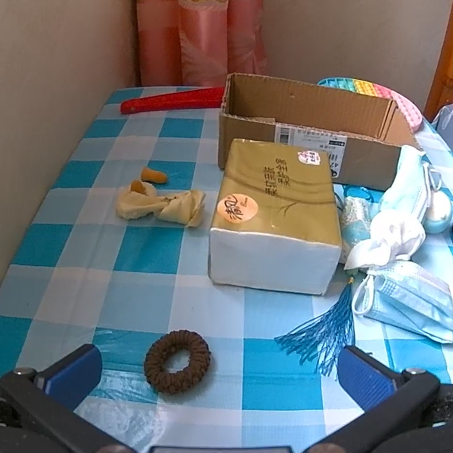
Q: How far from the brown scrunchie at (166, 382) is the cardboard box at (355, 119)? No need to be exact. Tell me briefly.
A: About 41 cm apart.
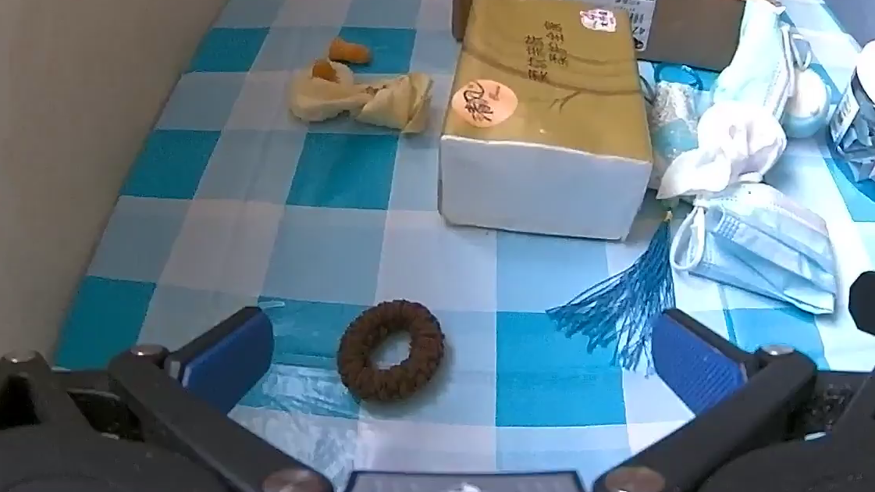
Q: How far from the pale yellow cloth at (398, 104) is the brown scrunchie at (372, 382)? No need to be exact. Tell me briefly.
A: About 16 cm apart.
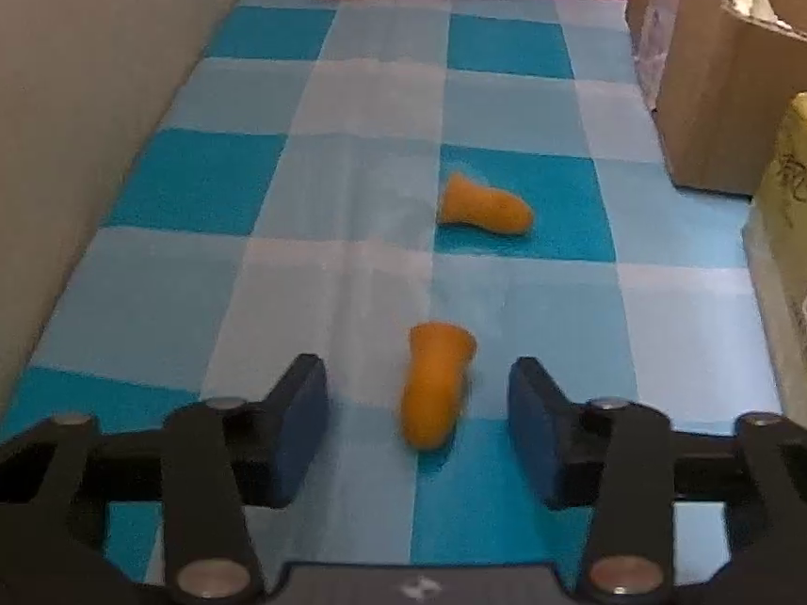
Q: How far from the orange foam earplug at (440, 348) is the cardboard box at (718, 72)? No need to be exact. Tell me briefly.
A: About 12 cm apart.
